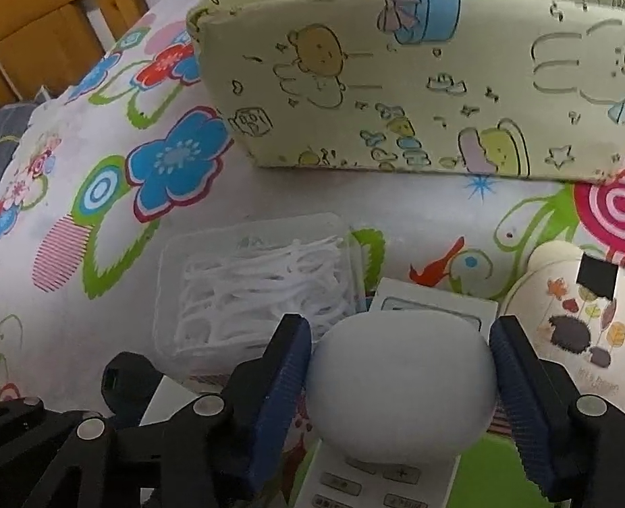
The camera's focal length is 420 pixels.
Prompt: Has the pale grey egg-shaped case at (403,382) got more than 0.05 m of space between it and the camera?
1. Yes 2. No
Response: 1. Yes

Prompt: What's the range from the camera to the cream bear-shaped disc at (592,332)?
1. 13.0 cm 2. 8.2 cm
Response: 1. 13.0 cm

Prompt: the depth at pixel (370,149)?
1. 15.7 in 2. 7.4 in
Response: 2. 7.4 in

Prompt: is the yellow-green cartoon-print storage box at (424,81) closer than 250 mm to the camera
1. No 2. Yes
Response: 2. Yes

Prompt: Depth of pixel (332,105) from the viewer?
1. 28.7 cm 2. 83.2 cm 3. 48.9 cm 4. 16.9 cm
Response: 4. 16.9 cm

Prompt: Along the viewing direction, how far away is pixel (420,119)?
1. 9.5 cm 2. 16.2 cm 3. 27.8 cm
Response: 2. 16.2 cm

